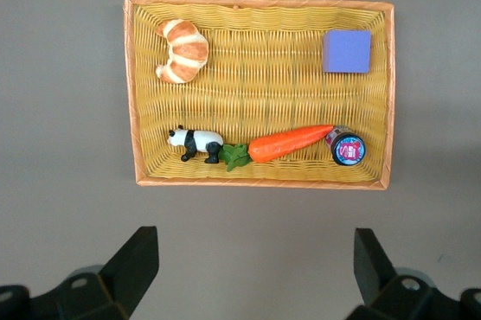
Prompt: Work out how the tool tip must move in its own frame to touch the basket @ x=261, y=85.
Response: left by 16 mm; up by 87 mm; forward by 404 mm

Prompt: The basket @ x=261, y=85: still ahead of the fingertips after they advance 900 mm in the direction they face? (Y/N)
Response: N

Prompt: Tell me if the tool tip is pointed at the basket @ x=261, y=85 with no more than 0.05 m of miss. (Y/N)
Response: N

